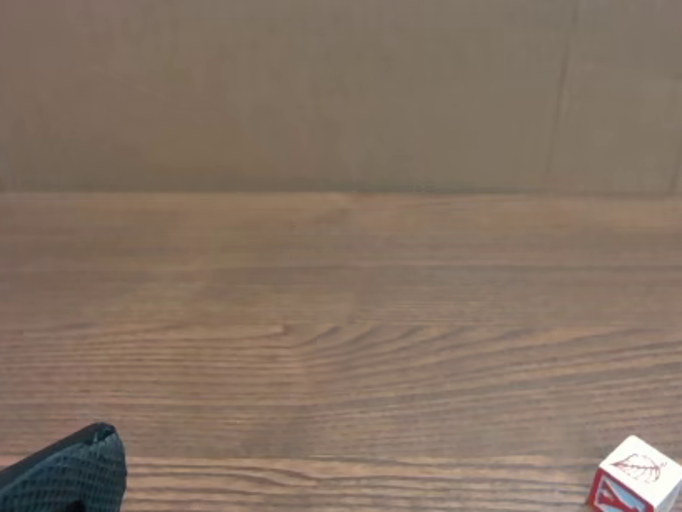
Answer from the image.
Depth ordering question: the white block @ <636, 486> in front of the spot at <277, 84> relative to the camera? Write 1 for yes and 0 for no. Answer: 1
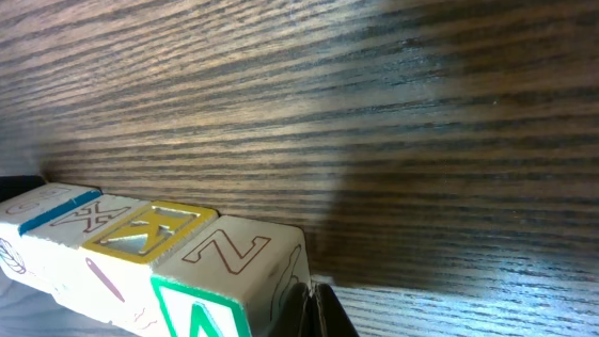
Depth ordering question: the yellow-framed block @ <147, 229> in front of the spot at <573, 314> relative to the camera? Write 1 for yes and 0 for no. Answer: 0
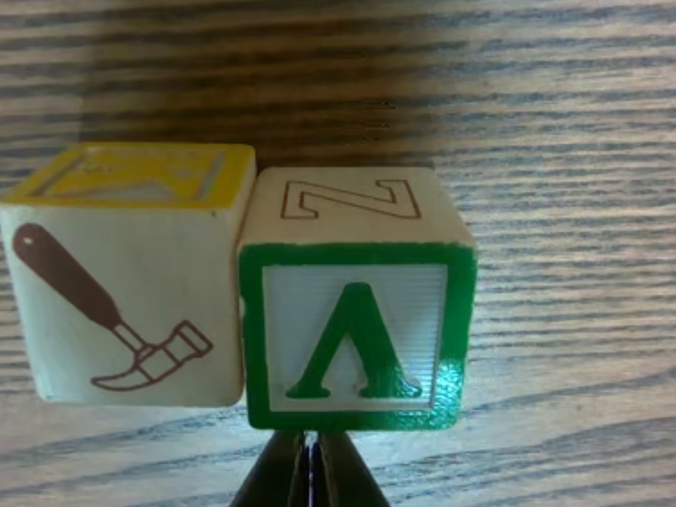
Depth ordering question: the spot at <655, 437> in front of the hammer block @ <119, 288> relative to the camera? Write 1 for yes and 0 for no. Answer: 0
